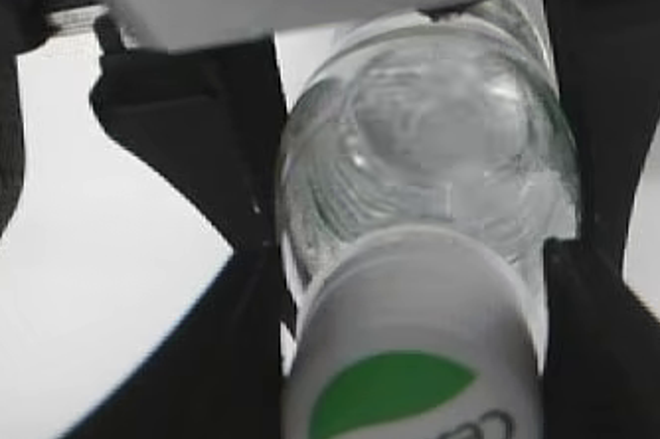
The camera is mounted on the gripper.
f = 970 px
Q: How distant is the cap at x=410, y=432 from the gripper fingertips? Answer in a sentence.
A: The cap at x=410, y=432 sits 1.8 cm from the gripper's fingertips.
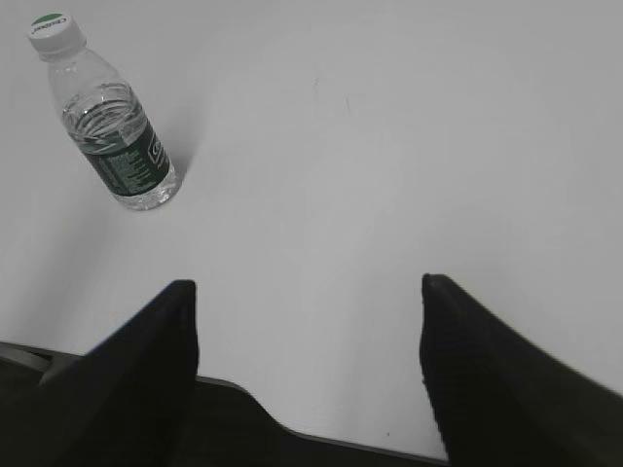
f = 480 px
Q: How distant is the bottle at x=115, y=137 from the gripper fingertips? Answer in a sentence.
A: The bottle at x=115, y=137 sits 28.0 cm from the gripper's fingertips.
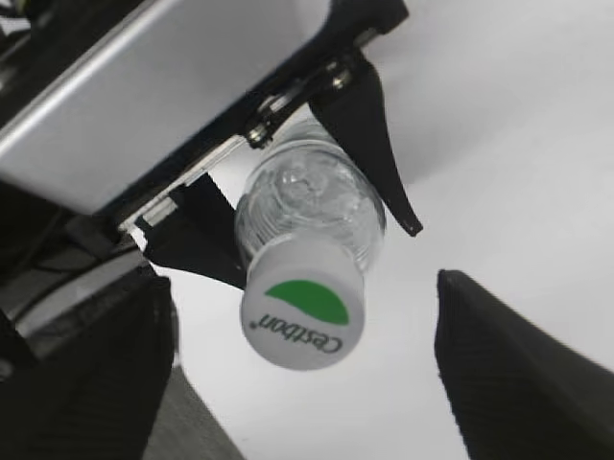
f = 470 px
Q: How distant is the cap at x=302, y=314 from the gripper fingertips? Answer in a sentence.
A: The cap at x=302, y=314 sits 1.2 cm from the gripper's fingertips.
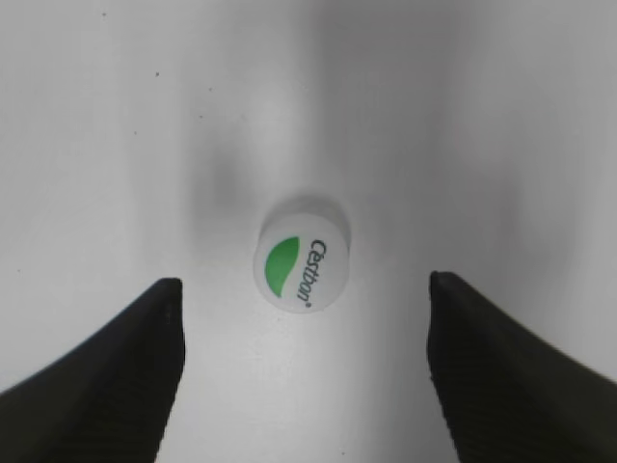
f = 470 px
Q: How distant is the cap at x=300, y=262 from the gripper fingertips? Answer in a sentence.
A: The cap at x=300, y=262 sits 2.9 cm from the gripper's fingertips.
